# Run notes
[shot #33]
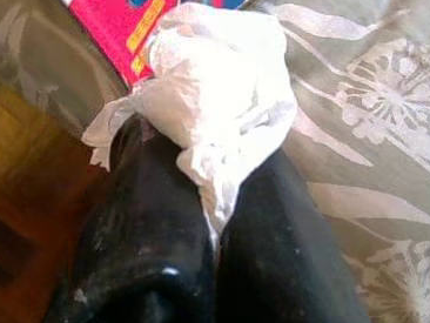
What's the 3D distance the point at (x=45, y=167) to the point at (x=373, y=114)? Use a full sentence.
A straight line from the point at (x=45, y=167) to the point at (x=373, y=114) would be 52.8 cm long.
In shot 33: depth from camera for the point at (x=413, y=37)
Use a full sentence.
The distance from the camera to the point at (x=413, y=37) comes out to 24.0 cm.
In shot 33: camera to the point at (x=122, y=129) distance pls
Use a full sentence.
Seen from the camera, the point at (x=122, y=129) lies at a depth of 7.9 cm.
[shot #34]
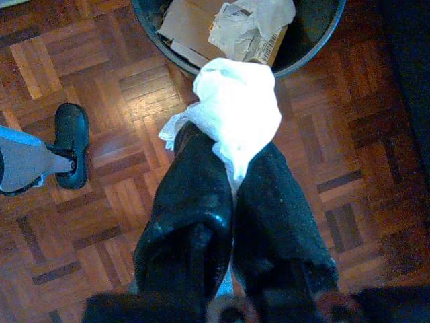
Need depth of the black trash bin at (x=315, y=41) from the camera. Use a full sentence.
From where the picture was taken, the black trash bin at (x=315, y=41) is about 34.4 cm away.
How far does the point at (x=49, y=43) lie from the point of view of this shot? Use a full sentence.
Seen from the camera, the point at (x=49, y=43) lies at a depth of 60.6 cm.
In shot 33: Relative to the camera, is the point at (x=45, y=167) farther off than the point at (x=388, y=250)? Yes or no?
yes
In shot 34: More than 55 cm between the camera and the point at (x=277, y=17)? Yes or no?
no
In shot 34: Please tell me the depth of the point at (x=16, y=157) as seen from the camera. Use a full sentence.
The point at (x=16, y=157) appears at a camera distance of 34.7 cm.
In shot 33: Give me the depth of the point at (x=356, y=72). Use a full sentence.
Relative to the camera, the point at (x=356, y=72) sits at a depth of 23.5 cm.
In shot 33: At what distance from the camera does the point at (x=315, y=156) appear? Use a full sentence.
The photo places the point at (x=315, y=156) at a depth of 23.8 cm.
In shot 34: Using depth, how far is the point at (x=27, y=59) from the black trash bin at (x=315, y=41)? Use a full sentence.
From the point at (x=27, y=59) to the black trash bin at (x=315, y=41) it is 61.3 cm.
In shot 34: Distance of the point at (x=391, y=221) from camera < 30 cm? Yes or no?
no
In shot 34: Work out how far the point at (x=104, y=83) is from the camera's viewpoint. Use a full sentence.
The point at (x=104, y=83) has a depth from the camera of 62.0 cm.
